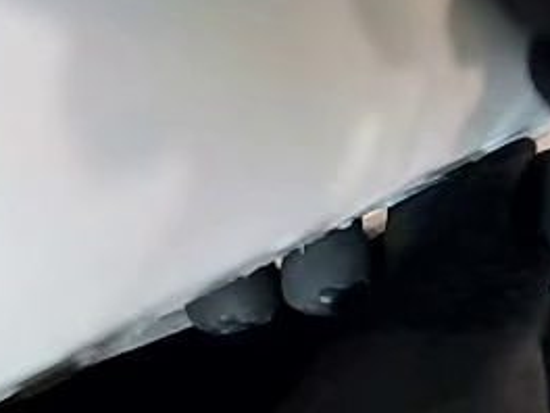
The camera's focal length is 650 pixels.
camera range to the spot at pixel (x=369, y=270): 99 millimeters.
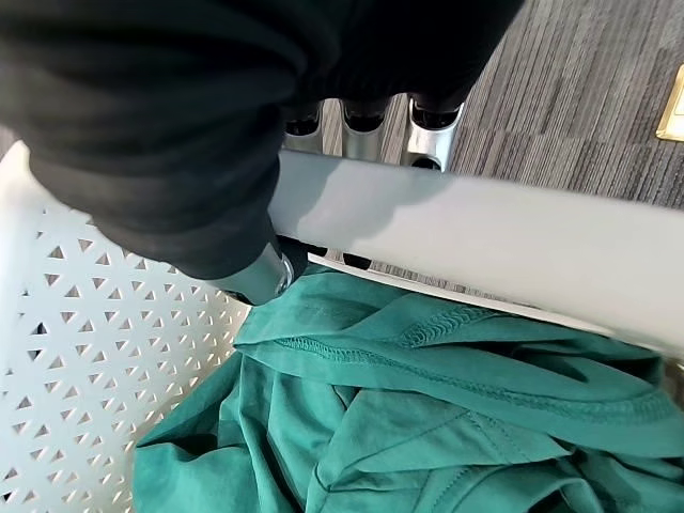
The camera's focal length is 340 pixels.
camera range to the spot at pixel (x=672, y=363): 120 millimeters.
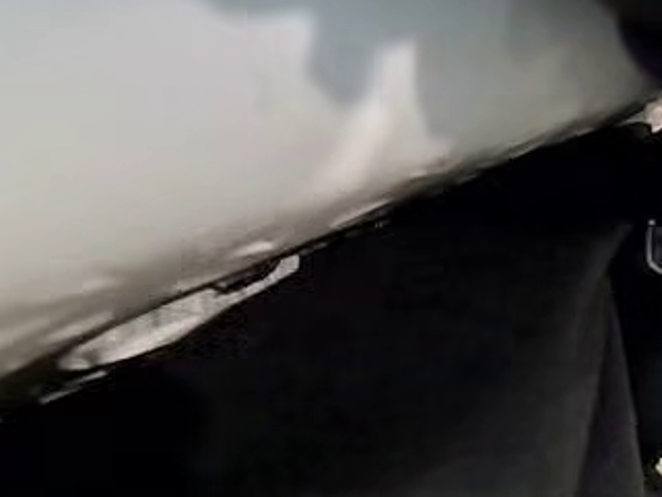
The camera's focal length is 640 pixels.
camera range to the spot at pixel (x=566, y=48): 66 millimeters.
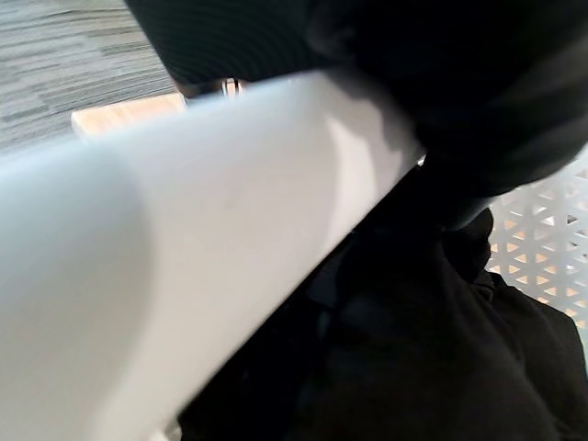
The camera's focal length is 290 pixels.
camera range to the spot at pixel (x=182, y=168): 50 millimeters.
